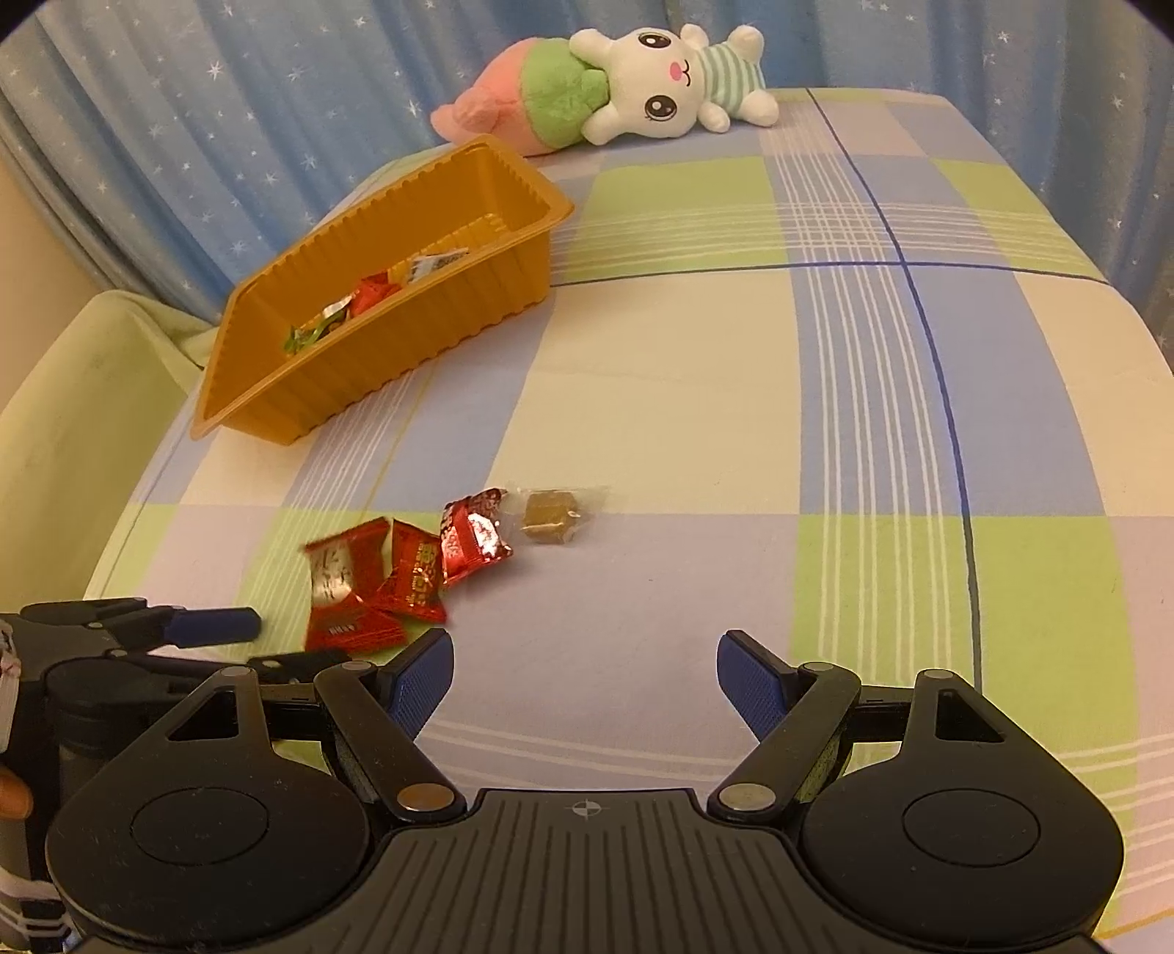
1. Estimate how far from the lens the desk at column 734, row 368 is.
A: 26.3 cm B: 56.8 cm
A
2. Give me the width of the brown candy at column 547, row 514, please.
2.6 cm
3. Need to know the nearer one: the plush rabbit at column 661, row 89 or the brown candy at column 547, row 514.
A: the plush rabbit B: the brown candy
B
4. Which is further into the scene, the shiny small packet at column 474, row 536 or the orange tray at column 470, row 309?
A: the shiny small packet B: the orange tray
B
